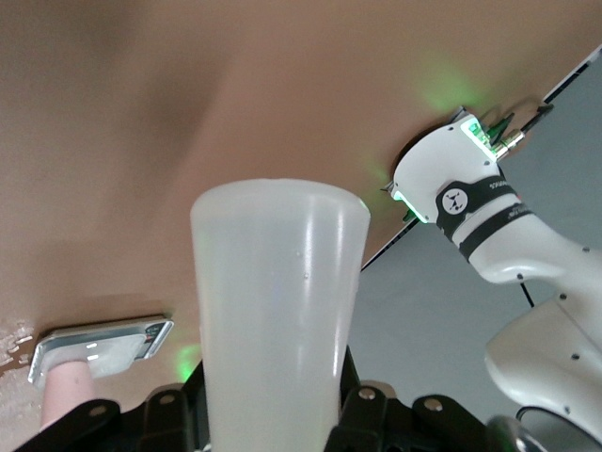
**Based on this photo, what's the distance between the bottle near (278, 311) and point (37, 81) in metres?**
0.29

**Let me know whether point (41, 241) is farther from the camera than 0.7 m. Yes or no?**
no

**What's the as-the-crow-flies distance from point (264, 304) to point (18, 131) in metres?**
0.31

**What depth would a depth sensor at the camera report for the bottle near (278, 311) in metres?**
0.12

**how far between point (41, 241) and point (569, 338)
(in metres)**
0.62

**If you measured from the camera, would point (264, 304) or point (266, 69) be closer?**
point (264, 304)

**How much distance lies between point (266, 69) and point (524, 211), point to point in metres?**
0.40

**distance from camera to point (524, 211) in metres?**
0.51

